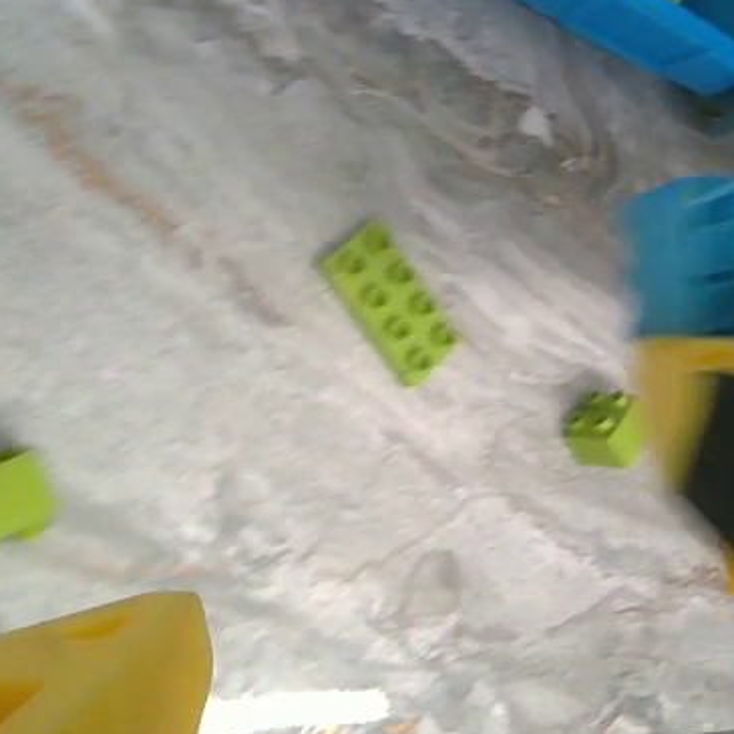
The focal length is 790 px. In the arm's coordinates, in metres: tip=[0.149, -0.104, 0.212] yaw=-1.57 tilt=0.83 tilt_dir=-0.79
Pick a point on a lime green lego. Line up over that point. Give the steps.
Lime green lego: at (403, 318)
Going straight down, the gripper lands at: (97, 497)
Error right in the image ≈ 0.107 m
Error up in the image ≈ 0.066 m
Image right, in the arm's axes = (cos(yaw), sin(yaw)) = (cos(-1.57), sin(-1.57)) = (0.001, -1.000)
Image up, in the arm's axes = (-sin(yaw), cos(yaw)) = (1.000, 0.001)
Move = error right · image right + error up · image up = 0.107 · (0.001, -1.000) + 0.066 · (1.000, 0.001) = (0.066, -0.107) m
Target = tip + move = (0.149, -0.104) + (0.066, -0.107) = (0.215, -0.211) m
Distance to move = √(0.066² + (-0.107)²) = 0.126 m
Lined up to begin with (within 0.02 m)? 0.126 ≥ 0.02, so no
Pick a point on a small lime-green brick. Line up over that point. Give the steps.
Small lime-green brick: at (604, 427)
Going straight down, the gripper lands at: (97, 497)
Error right in the image ≈ 0.209 m
Error up in the image ≈ 0.022 m
Image right, in the arm's axes = (cos(yaw), sin(yaw)) = (cos(-1.57), sin(-1.57)) = (0.001, -1.000)
Image up, in the arm's axes = (-sin(yaw), cos(yaw)) = (1.000, 0.001)
Move = error right · image right + error up · image up = 0.209 · (0.001, -1.000) + 0.022 · (1.000, 0.001) = (0.022, -0.209) m
Target = tip + move = (0.149, -0.104) + (0.022, -0.209) = (0.171, -0.313) m
Distance to move = √(0.022² + (-0.209)²) = 0.210 m
Lined up to begin with (within 0.02 m)? 0.210 ≥ 0.02, so no
